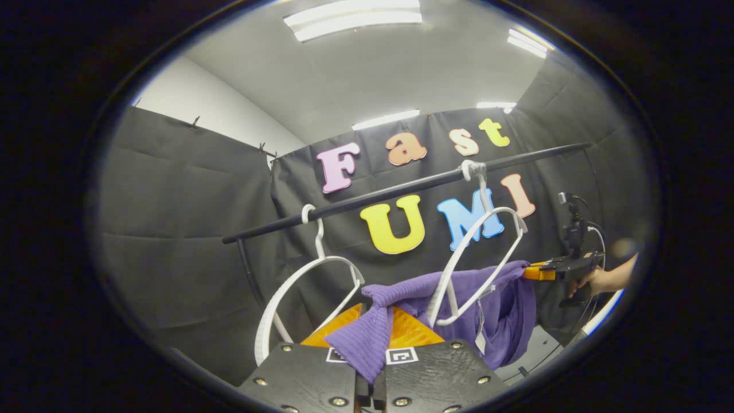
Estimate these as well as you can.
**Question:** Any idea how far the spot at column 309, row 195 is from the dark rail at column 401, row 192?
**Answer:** Roughly 870 millimetres

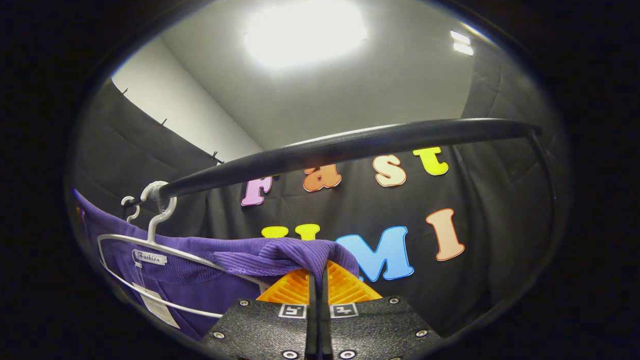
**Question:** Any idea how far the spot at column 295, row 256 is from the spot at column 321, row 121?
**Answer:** Roughly 2470 millimetres

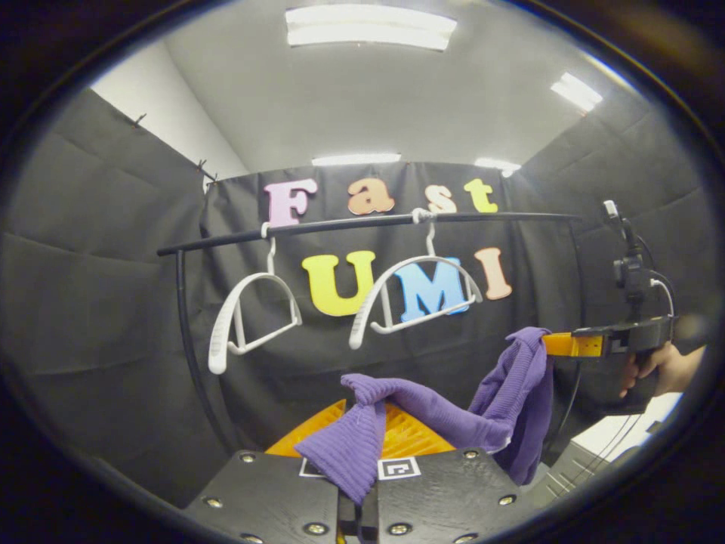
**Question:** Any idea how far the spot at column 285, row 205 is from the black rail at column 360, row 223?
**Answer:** Roughly 862 millimetres

